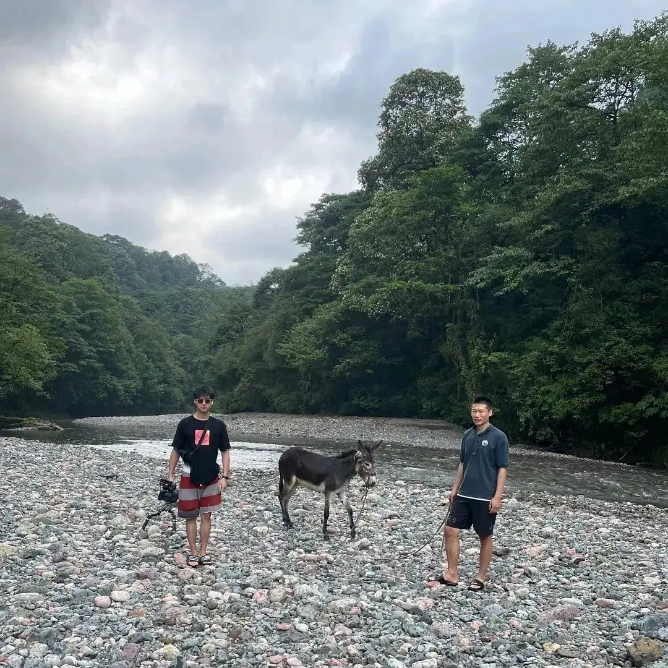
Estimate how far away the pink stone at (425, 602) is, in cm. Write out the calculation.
Edges: (415, 601), (435, 601)
Physical size ≈ 22.8 cm
Apparent size = 435 - 415 = 20 px
Focal length ≈ 590 px
Distance from the camera = focal length · physical size / apparent size = 590 · 22.8 / 20 = 672.6 cm
